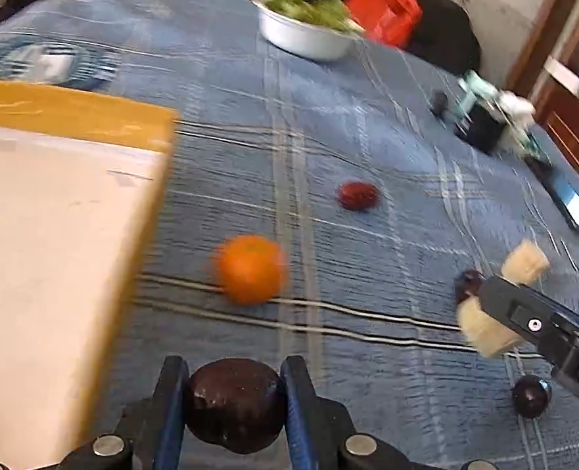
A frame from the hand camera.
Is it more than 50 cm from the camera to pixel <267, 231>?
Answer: no
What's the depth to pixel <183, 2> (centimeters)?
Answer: 53 cm
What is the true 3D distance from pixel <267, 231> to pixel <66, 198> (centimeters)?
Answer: 12 cm
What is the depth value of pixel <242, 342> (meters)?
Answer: 0.18 m
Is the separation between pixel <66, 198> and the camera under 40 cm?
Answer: yes
